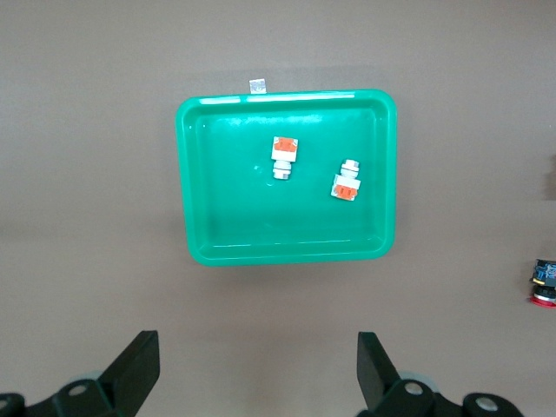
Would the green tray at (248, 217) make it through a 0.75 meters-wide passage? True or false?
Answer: True
